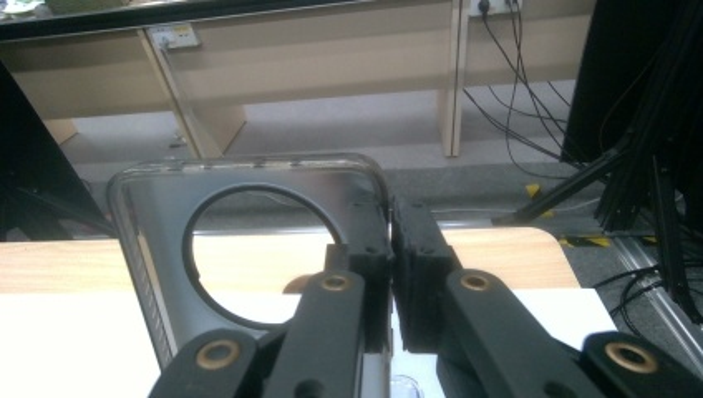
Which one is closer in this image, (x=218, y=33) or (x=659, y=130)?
(x=659, y=130)

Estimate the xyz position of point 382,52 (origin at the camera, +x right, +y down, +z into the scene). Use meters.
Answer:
(0.119, -0.567, 1.387)

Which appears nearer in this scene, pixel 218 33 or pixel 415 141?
pixel 218 33

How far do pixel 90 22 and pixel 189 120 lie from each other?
0.660 metres

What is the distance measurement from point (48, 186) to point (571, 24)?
1878 millimetres

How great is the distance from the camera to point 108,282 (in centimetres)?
38.9

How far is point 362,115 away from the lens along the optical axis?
2.092m

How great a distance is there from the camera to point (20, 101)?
41.81 inches

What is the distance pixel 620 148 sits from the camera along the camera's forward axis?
3.388ft

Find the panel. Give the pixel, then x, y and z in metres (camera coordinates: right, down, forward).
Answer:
[247,241], at (-0.118, 0.048, 0.413)

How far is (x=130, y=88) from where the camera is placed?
4.982ft

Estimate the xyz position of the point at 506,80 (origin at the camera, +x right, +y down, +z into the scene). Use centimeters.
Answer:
(59.9, -45.8, 138.4)

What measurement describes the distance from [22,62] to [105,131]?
875 millimetres

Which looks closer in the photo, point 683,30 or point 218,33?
point 683,30

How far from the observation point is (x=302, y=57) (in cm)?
141.4

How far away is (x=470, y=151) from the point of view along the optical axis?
1668 millimetres

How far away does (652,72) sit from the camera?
0.913m

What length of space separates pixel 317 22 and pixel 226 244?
1151mm
